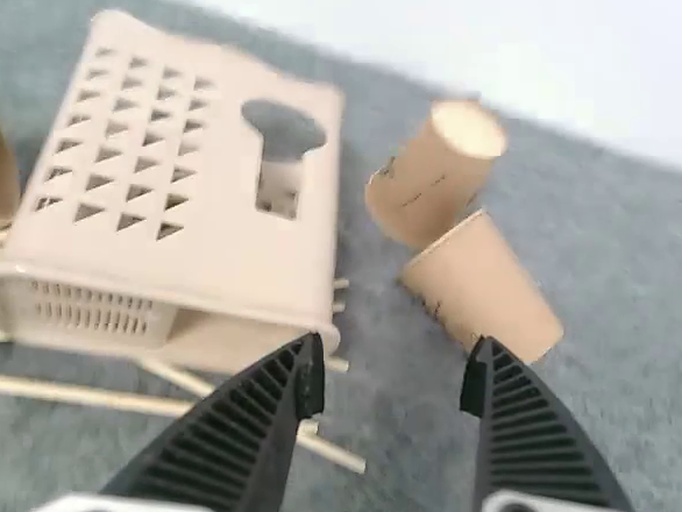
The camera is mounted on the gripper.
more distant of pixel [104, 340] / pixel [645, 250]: Pixel [645, 250].
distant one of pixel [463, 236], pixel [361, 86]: Pixel [361, 86].
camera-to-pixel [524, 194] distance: 453 mm.
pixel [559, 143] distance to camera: 503 mm.
